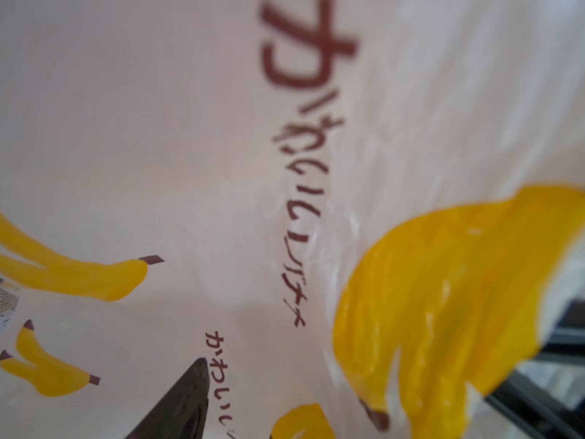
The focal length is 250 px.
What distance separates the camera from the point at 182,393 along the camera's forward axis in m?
0.072

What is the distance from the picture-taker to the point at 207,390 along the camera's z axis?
9.0 centimetres

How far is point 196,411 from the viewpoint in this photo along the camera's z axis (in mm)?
77

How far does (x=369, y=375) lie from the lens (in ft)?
0.536
